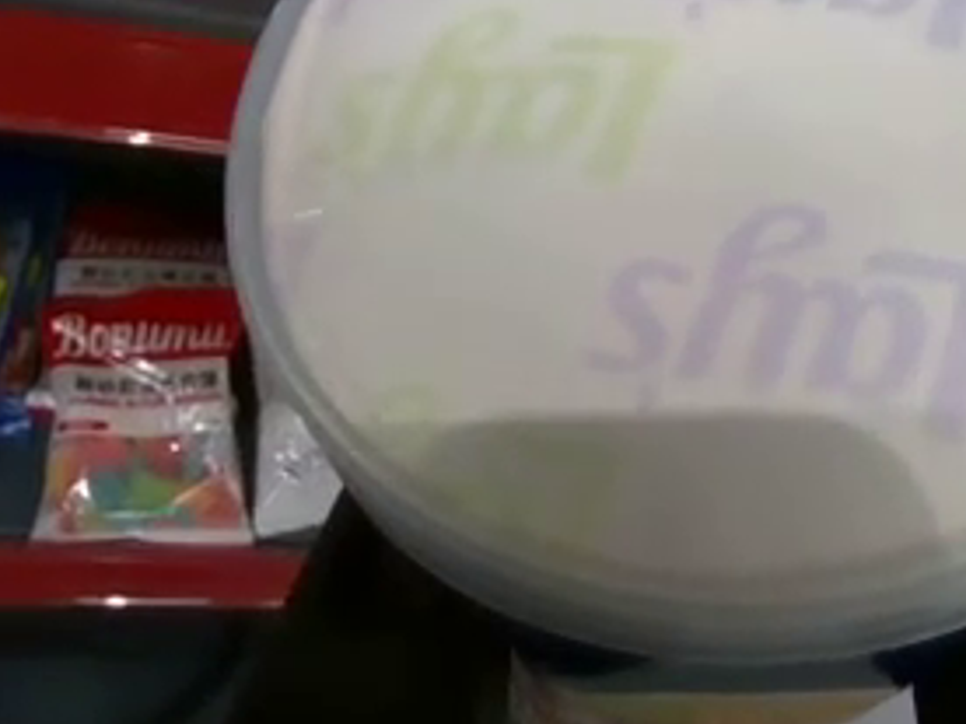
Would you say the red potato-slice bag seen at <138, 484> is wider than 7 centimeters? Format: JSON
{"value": true}
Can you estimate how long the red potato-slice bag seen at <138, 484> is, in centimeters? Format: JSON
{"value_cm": 17}
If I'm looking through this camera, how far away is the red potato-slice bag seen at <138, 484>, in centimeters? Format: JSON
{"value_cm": 73}
